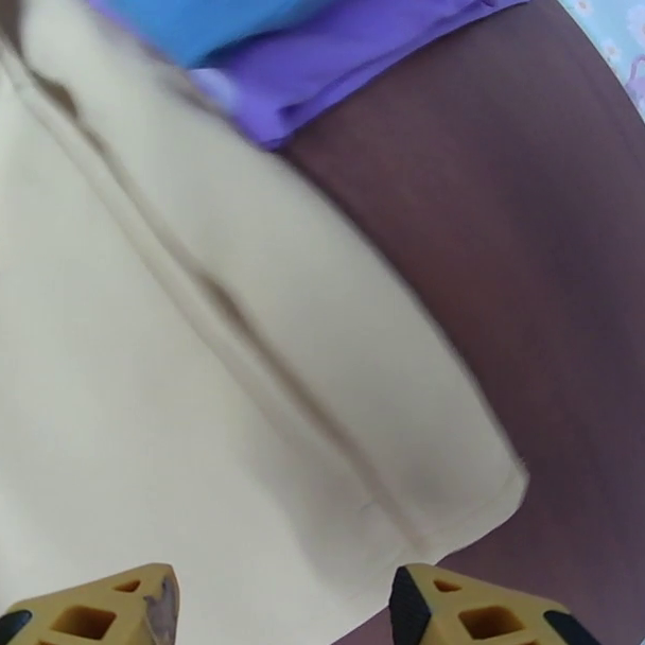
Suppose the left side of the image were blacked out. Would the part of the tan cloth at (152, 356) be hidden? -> Yes
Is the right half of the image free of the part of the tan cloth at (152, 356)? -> Yes
